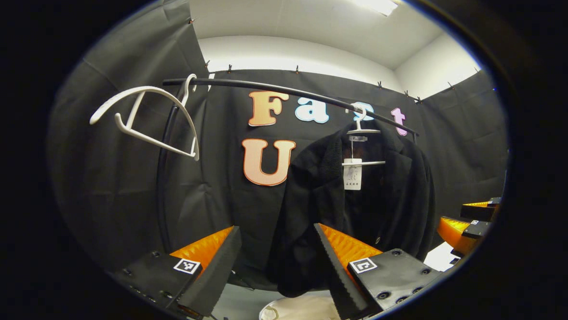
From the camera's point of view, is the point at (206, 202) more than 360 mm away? Yes.
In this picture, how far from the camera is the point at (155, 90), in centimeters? 13.5 cm.
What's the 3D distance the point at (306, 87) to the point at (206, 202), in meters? 1.145 m.
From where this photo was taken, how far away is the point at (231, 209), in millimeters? 942 mm.
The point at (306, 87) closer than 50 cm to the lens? No.
